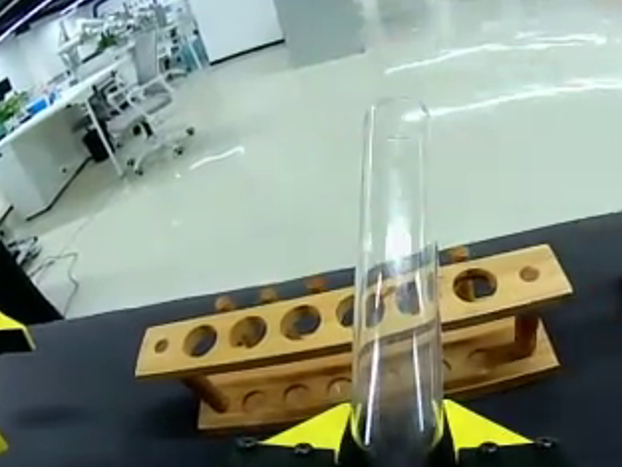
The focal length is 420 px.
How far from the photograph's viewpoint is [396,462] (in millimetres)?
84

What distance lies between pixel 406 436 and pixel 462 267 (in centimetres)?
13.3

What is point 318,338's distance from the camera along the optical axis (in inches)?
7.78

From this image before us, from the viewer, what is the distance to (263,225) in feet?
6.107

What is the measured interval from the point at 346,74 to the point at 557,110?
66.99 inches

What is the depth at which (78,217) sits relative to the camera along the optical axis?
2668 mm

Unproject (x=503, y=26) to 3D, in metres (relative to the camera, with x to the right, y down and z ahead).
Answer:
(1.677, -1.975, 3.276)

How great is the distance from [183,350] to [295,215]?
64.56 inches

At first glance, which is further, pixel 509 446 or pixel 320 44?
pixel 320 44

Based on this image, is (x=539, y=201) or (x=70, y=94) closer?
(x=539, y=201)

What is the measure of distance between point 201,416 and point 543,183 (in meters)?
1.705

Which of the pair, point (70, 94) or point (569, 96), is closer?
point (569, 96)

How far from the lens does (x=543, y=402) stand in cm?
20.6

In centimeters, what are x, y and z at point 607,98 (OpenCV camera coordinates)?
(171.8, -86.1, 197.1)

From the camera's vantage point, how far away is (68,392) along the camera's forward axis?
334 millimetres

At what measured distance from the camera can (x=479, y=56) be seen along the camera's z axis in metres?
2.850

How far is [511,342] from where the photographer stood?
0.229 meters

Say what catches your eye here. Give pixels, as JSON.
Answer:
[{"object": "clear glass test tube", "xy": [392, 269]}]
